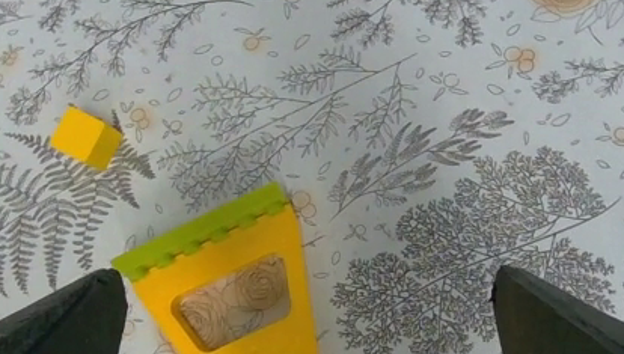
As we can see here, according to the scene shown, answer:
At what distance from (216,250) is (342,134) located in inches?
3.75

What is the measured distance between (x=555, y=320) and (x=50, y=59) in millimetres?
362

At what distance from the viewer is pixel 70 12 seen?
403 mm

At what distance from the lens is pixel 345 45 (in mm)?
378

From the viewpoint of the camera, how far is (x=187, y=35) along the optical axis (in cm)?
39.1

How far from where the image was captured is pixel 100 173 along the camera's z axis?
37.9 cm

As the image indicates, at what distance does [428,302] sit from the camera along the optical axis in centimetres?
34.3

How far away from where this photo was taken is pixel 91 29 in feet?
1.31

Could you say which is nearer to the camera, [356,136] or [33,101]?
[356,136]

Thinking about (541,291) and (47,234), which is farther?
(47,234)

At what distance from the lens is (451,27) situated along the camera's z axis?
373 millimetres

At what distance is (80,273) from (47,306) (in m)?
0.27

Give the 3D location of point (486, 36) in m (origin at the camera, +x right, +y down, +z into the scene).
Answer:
(0.097, -0.078, 0.369)

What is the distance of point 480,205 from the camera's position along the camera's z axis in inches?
13.79

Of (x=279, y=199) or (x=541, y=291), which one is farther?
(x=279, y=199)

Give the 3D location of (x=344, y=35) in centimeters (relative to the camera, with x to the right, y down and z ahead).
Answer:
(1.8, -8.1, 37.9)

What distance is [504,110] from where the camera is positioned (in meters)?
0.36

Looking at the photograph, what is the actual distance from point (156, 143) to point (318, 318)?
0.14 meters

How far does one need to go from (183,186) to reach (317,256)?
87 mm

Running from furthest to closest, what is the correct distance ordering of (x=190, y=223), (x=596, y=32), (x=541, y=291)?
(x=596, y=32), (x=190, y=223), (x=541, y=291)

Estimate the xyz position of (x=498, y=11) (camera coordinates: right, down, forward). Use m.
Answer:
(0.105, -0.093, 0.371)

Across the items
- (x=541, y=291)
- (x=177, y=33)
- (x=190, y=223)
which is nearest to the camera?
(x=541, y=291)

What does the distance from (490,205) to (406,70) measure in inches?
3.51
